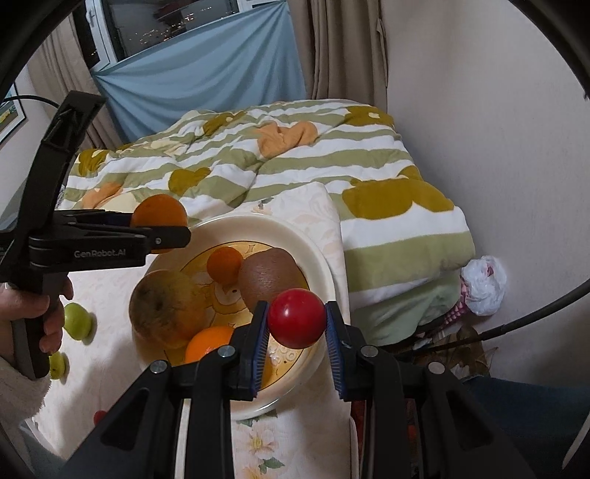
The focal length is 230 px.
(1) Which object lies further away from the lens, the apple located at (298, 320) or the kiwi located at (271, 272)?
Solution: kiwi
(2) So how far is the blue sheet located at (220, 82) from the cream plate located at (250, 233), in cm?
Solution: 133.2
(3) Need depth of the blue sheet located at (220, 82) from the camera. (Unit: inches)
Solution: 40.2
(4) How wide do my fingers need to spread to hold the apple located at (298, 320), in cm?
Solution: 2.8
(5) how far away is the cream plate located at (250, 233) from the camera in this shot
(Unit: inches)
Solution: 9.4
